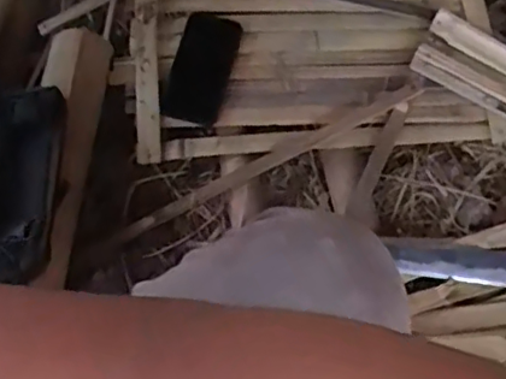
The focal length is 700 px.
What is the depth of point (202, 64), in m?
0.976
